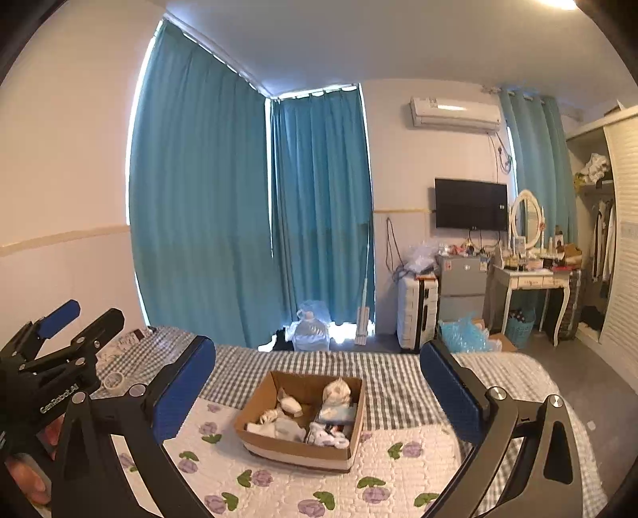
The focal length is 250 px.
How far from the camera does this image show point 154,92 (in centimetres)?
80.1

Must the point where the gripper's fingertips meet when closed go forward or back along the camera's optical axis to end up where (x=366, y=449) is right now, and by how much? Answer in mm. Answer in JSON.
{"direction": "forward", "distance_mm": 265}

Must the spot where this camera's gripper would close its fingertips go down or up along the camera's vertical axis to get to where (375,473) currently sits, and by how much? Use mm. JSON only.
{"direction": "down", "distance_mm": 350}

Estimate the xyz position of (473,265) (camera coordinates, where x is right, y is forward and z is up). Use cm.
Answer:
(116.5, 159.0, 1.4)

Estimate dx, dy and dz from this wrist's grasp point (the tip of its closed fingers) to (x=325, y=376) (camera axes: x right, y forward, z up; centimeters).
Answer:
(1.4, 36.8, -20.1)

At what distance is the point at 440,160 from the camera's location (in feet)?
6.017

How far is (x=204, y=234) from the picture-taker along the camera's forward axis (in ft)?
4.538

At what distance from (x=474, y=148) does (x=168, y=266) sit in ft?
8.305

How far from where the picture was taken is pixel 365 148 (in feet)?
6.840

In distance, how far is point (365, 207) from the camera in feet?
7.145

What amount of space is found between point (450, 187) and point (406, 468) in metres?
2.052

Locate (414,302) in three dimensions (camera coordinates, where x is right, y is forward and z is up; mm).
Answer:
(709, 1724, -259)

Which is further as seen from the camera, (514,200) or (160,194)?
(514,200)

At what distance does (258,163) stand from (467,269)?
193.9cm

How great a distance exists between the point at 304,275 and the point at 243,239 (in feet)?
2.651

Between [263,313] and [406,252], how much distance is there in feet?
4.458

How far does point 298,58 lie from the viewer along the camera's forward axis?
1442 mm

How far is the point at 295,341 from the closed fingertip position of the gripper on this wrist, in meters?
1.686

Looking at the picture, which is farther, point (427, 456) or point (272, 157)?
point (272, 157)

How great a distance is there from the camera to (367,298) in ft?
7.454

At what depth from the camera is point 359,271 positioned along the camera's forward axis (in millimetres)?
2288

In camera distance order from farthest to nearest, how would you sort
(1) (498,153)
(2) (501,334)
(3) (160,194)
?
(1) (498,153), (2) (501,334), (3) (160,194)

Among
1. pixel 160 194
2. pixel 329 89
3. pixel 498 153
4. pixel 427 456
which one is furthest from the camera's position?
pixel 329 89

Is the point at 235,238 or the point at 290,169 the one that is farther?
the point at 290,169

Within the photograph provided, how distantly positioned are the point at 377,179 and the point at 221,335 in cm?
178.6

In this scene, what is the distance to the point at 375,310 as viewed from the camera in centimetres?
225.0

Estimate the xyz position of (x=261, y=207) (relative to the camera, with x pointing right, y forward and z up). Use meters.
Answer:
(-0.502, 2.085, 0.526)
